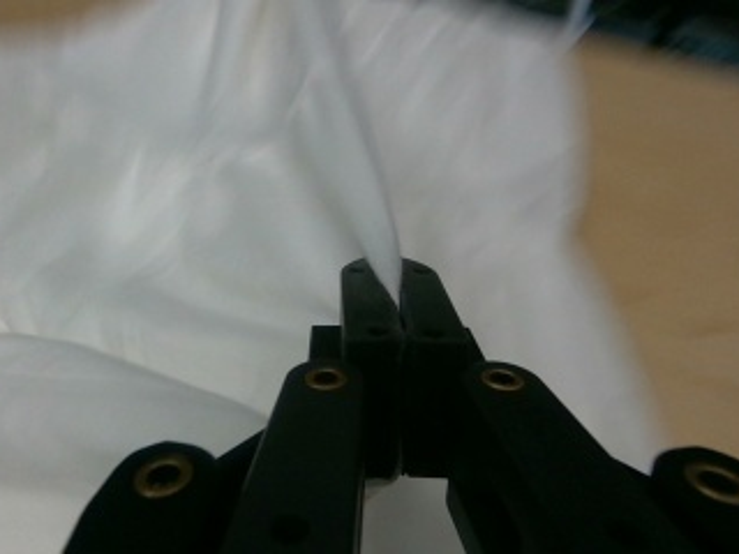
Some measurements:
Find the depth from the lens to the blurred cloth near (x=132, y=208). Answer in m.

It's roughly 0.25 m from the lens.

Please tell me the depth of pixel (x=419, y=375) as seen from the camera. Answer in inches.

3 in from the camera.

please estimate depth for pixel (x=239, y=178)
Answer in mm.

Depth: 268 mm.

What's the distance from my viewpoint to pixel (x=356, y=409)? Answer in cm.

I'd say 7 cm.

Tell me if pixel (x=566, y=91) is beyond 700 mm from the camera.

no

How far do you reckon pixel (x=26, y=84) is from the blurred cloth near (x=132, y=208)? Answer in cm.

My estimate is 15 cm.

